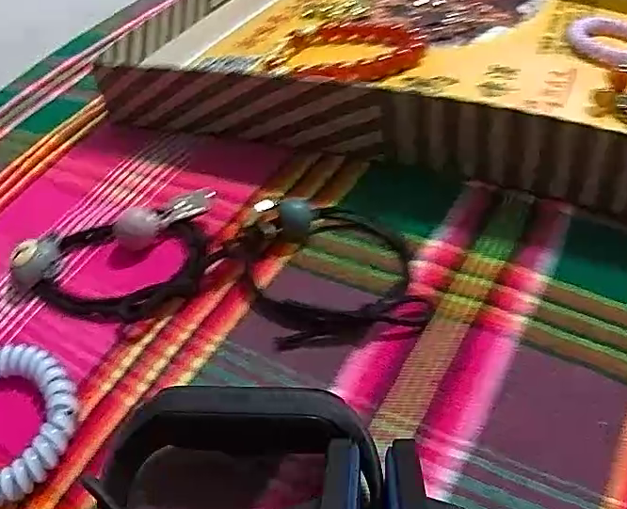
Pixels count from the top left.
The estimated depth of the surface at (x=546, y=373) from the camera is 0.14 metres.
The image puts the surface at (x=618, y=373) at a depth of 0.14 metres.
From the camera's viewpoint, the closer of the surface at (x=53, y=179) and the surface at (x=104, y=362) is the surface at (x=104, y=362).
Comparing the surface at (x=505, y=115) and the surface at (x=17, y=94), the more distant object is the surface at (x=17, y=94).
